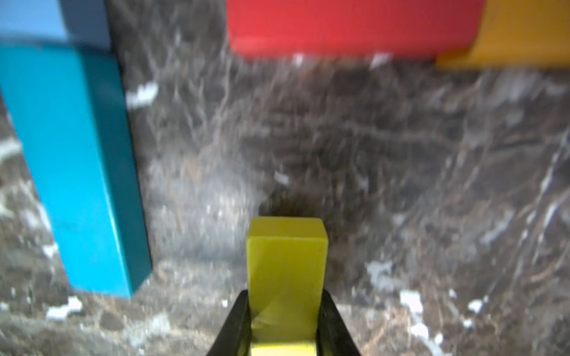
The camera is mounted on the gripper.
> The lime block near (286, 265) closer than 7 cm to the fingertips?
yes
